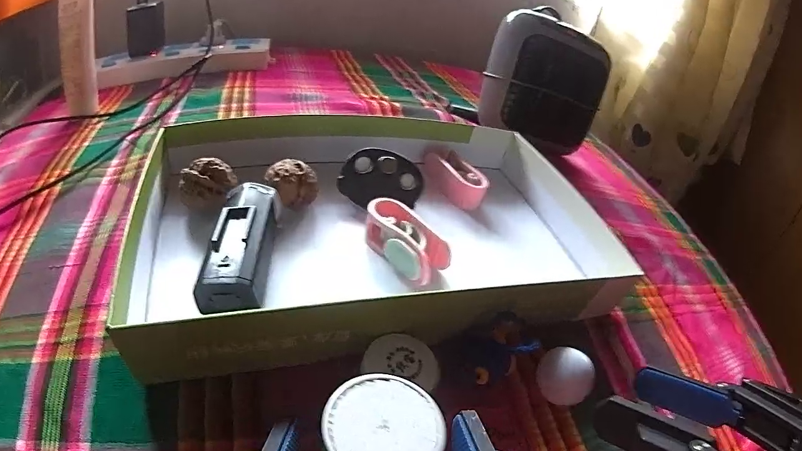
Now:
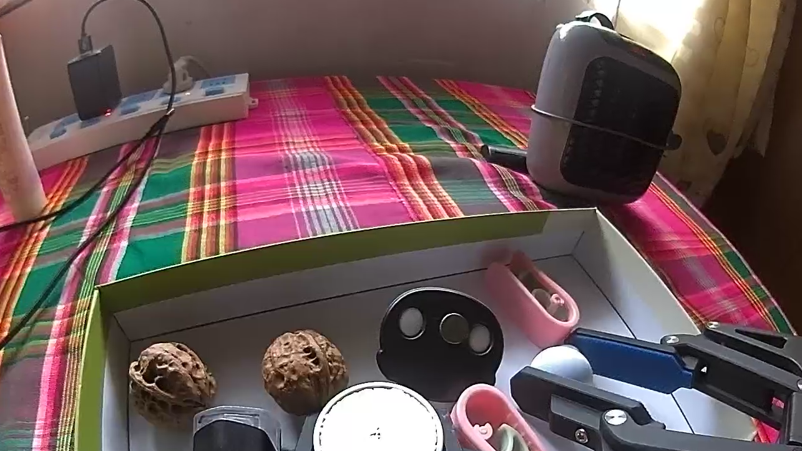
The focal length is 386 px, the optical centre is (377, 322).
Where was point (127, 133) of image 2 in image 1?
[168, 70]
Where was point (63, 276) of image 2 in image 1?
[117, 146]
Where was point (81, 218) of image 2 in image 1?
[131, 117]
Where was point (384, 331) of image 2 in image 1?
[344, 167]
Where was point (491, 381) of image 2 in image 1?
[408, 204]
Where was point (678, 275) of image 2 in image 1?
[604, 207]
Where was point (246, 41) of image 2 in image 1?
[270, 14]
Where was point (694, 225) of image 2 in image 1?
[634, 187]
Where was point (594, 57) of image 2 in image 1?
[529, 34]
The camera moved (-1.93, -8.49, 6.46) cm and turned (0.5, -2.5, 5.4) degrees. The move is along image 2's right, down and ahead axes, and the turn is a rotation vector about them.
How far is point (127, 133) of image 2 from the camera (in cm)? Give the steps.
Match in image 1: (168, 70)
Lens distortion: too large to triangulate
Estimated depth ≈ 25.6 cm
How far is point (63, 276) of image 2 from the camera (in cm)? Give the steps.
Match in image 1: (117, 146)
Lens distortion: too large to triangulate
Estimated depth ≈ 16.2 cm
